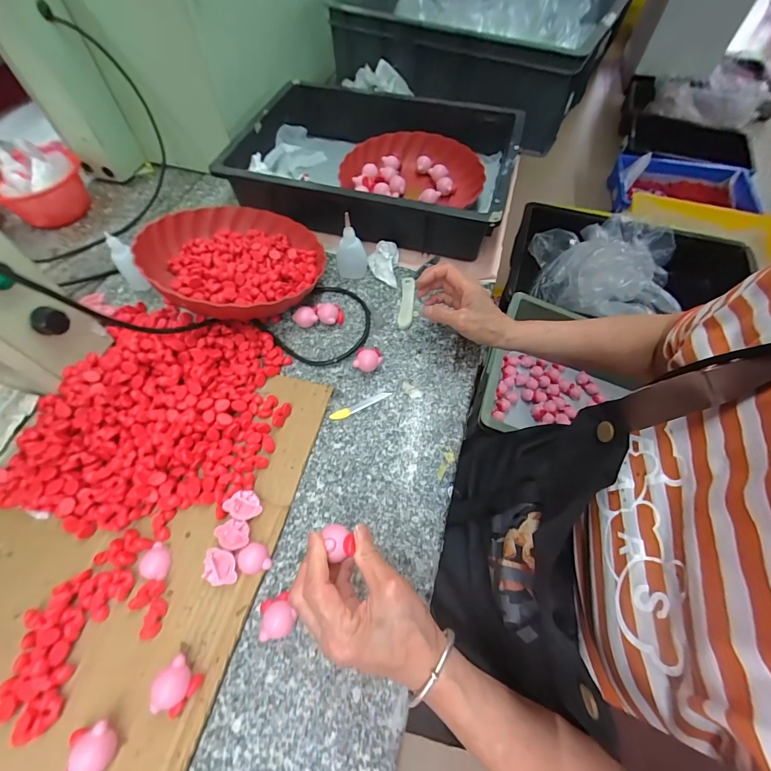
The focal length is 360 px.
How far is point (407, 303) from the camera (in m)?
0.534
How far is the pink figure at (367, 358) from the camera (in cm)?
47.8
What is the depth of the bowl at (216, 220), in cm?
51.9
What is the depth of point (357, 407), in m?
0.455
